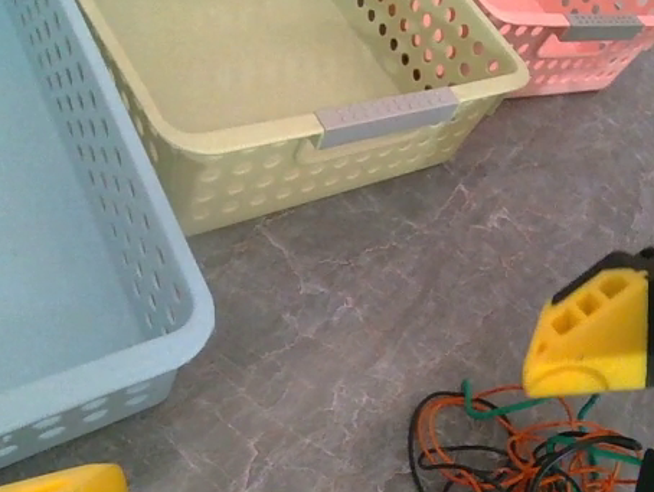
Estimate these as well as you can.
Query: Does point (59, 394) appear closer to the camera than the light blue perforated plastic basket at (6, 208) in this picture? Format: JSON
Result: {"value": true}
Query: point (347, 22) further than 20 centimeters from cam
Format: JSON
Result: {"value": true}
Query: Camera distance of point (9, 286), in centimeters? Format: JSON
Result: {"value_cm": 24.7}
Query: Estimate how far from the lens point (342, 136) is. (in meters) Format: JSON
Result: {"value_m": 0.247}
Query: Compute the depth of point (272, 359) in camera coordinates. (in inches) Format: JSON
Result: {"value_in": 10.4}
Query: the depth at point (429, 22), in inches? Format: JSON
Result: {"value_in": 14.0}
